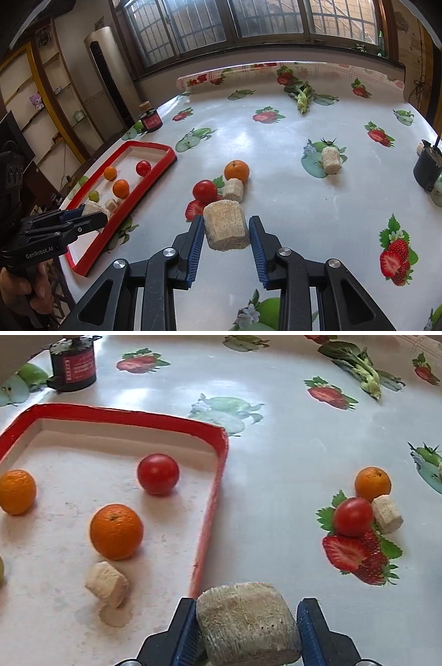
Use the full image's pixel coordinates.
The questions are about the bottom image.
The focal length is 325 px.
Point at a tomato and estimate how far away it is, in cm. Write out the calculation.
Pixel: (157, 473)
Edges: (158, 453), (158, 497)
Span in pixels = 497 - 453 = 44 px
True span ≈ 3.3 cm
Depth = focal length · true span / span in pixels = 325 · 3.3 / 44 = 24.4 cm
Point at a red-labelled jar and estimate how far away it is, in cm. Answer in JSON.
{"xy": [73, 361], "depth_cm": 30.6}
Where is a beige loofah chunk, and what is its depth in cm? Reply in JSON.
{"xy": [247, 629], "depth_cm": 10.0}
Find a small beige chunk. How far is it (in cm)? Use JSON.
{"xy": [107, 582], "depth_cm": 17.3}
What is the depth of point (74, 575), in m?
0.193
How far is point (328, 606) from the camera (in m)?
0.215
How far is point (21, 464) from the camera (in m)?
0.246
